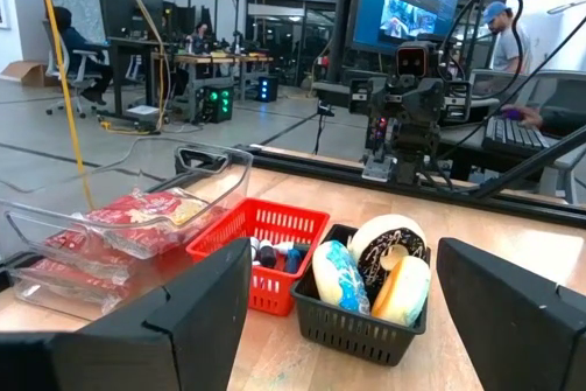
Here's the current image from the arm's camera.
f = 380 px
### What's the donut at pixel [403, 293]'s width? Report lengths in mm. Digits only.
38

### What is the distance between the camera and the red basket at pixel [268, 221]? Report lengths in mm. Digits only.
484

